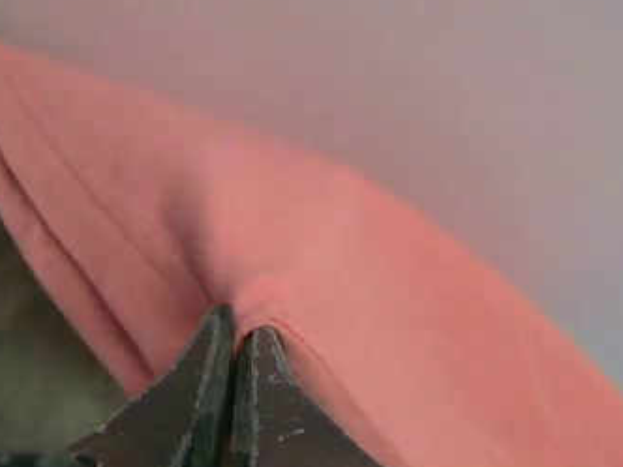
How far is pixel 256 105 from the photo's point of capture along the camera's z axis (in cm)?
47.9

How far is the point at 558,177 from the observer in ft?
1.757

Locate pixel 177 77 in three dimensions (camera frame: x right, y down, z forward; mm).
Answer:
(-85, -98, 459)

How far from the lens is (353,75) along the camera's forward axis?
457 millimetres

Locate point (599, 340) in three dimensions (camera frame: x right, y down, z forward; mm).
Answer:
(288, 107, 749)

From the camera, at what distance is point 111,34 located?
0.431 meters

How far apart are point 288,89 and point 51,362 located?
10.23 inches

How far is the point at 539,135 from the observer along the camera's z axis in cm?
50.0

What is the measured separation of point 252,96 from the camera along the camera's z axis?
471 mm

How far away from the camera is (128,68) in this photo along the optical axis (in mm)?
451

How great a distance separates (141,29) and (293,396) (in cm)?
36.9

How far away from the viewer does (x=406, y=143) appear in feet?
1.666

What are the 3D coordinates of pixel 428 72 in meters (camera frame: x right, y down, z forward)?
(0.071, -0.098, 0.454)

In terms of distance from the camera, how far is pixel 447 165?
527 mm

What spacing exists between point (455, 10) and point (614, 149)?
0.171 meters
